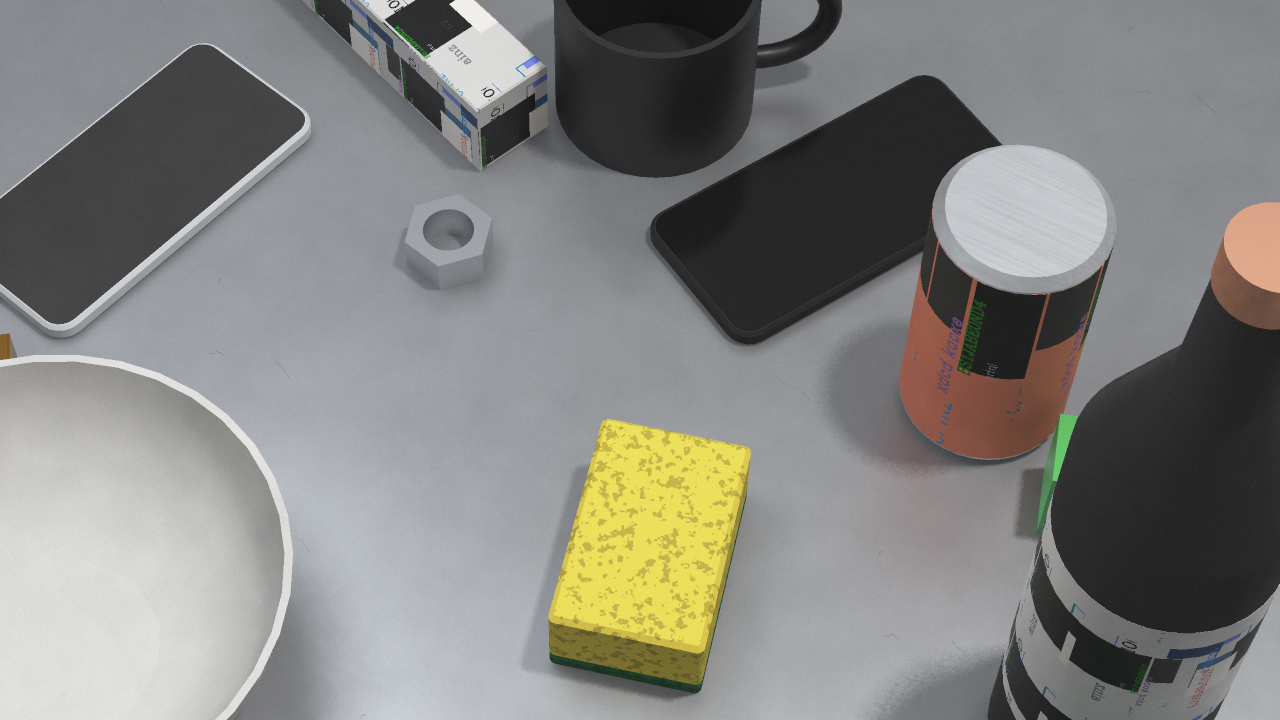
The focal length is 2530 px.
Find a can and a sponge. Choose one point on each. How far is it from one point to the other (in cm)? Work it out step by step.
Can: pixel (1004, 299), depth ≈ 89.3 cm
Sponge: pixel (649, 556), depth ≈ 92.1 cm
Gap across the image ≈ 15.6 cm
Depth gap = 92.1 - 89.3 = 2.8 cm
Distance = √(gap across the image² + depth gap²) = √(15.6² + 2.8²) = 15.8 cm
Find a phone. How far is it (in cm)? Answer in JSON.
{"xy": [139, 186], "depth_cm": 104.2}
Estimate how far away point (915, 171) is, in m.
1.054
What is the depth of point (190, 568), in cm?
94.2
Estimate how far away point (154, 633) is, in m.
0.935
